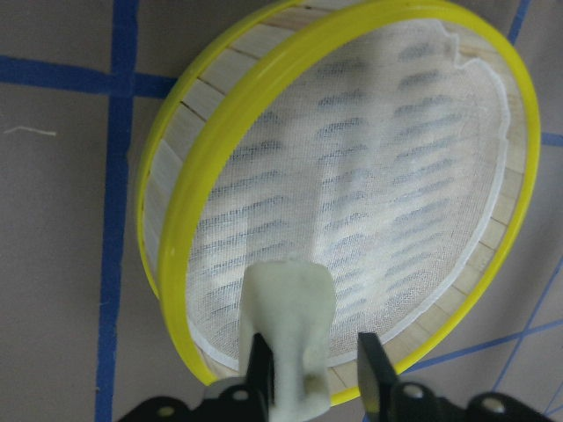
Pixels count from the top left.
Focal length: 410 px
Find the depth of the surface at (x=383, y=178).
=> About 23.3 centimetres from the camera.
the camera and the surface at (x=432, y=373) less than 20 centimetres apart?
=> no
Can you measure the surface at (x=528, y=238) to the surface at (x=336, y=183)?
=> About 28.7 centimetres, straight-line.
